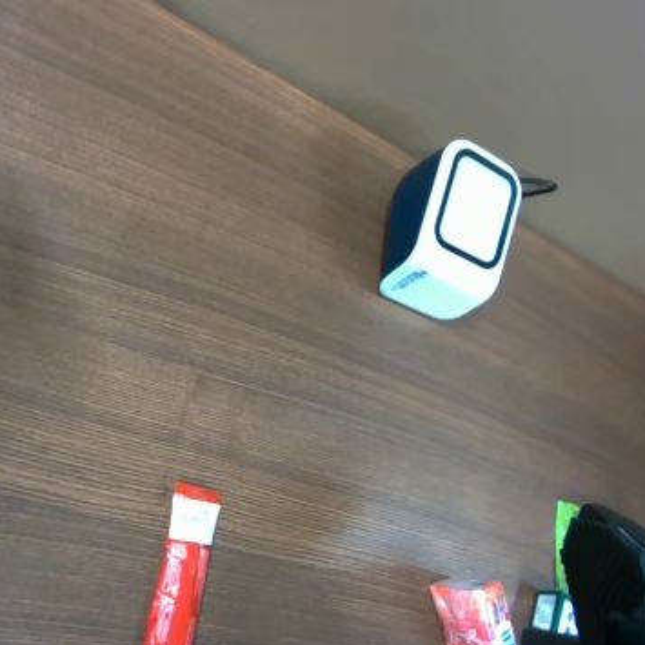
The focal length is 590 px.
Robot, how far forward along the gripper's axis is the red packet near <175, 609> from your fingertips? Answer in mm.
165 millimetres
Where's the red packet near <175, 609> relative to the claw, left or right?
Left
